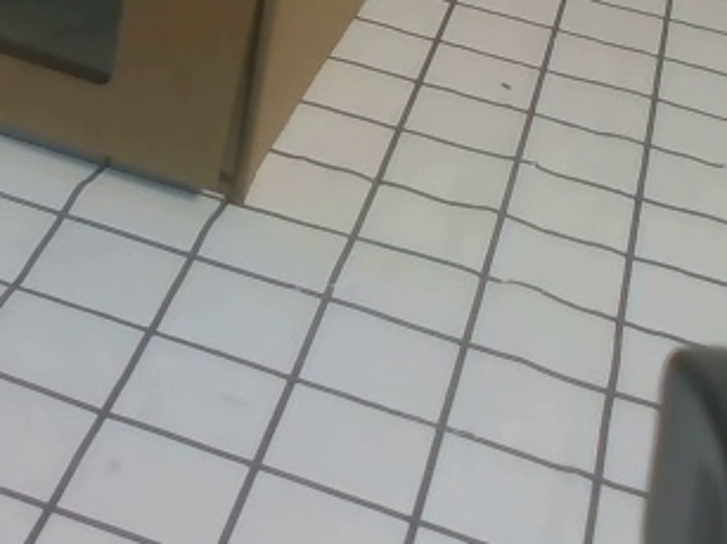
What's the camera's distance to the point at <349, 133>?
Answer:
Looks like 553 mm.
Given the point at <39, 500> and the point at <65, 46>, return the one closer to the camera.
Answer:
The point at <39, 500>.
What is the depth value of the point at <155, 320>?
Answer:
452 mm, roughly.
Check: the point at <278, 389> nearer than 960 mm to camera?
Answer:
Yes.
